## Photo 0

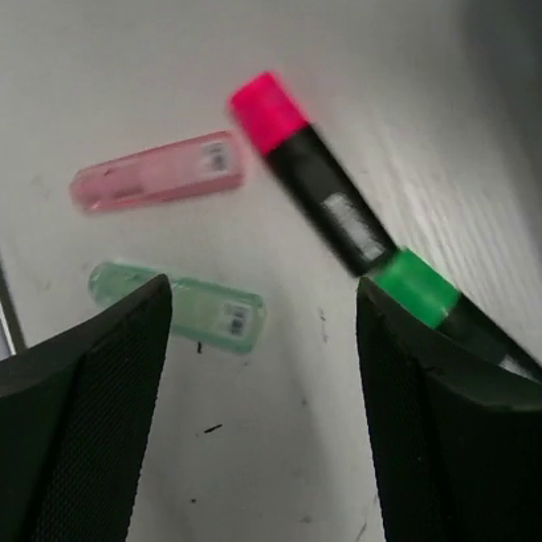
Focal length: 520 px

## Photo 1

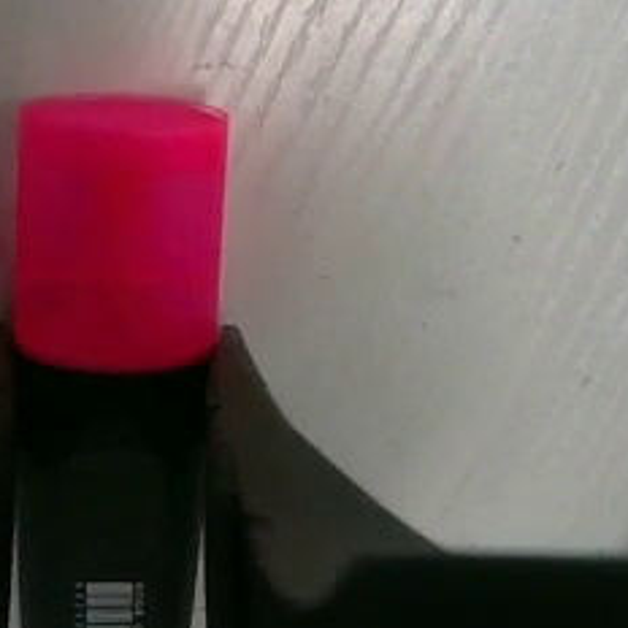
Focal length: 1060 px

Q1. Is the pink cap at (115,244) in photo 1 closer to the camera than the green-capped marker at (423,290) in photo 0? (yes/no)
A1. Yes.

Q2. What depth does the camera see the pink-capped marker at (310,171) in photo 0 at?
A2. 23.7 cm.

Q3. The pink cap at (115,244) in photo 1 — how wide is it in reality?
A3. 2.6 cm.

